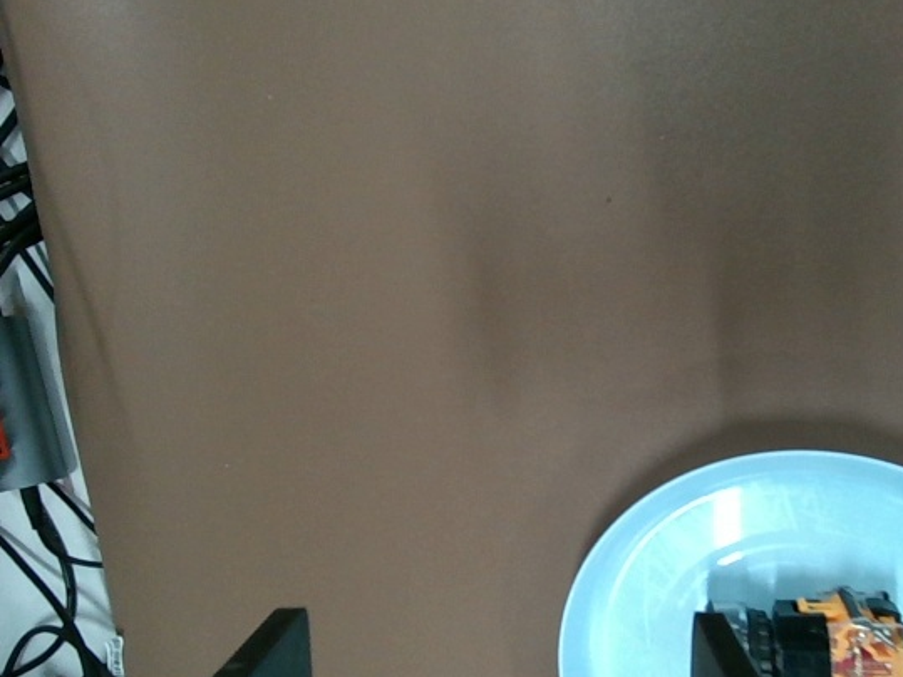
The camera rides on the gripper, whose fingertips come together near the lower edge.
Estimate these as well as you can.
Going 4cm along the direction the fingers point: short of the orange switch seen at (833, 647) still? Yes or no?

yes

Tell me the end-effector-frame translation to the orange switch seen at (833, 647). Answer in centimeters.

right: 11.1, down: 2.7, forward: 5.6

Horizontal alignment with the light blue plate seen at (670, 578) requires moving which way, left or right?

right

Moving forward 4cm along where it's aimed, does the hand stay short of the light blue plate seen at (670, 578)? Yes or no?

yes

